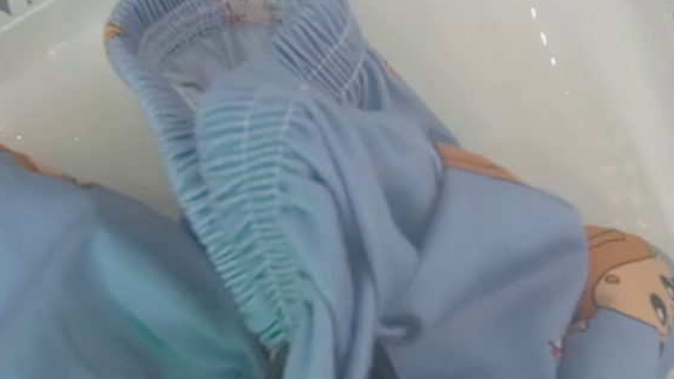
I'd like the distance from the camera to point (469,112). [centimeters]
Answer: 23.0
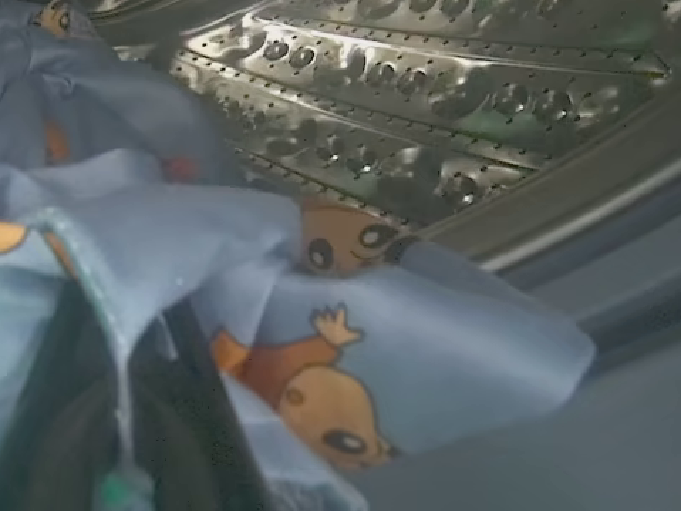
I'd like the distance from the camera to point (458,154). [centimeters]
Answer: 30.8
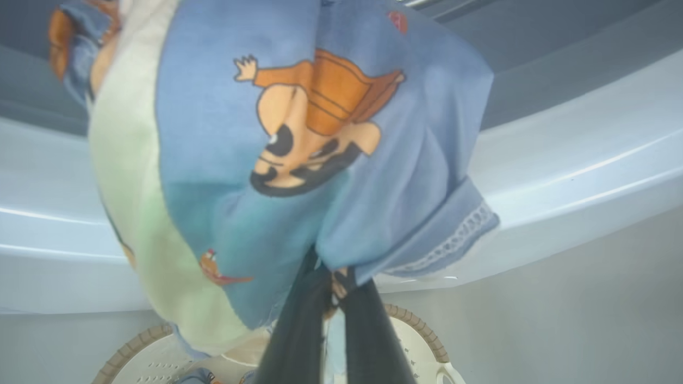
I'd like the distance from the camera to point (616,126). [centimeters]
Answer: 12.6
